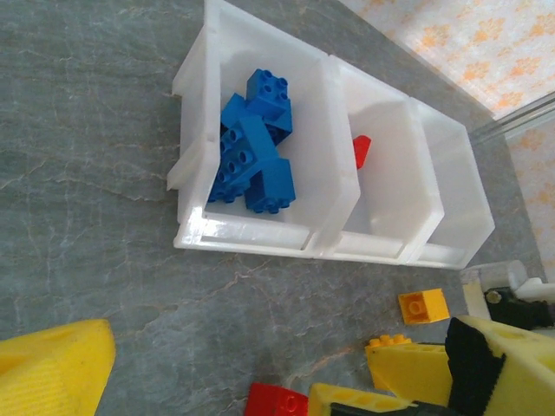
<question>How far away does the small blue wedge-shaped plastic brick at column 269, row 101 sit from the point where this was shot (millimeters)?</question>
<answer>287 millimeters</answer>
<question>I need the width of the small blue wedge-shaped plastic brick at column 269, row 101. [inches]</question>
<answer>1.3 inches</answer>
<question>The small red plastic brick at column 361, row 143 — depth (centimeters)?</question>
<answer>37.3 centimeters</answer>
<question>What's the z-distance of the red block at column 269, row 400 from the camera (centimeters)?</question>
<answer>22.9 centimeters</answer>
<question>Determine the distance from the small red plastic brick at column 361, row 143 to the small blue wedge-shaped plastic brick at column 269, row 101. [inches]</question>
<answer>5.2 inches</answer>
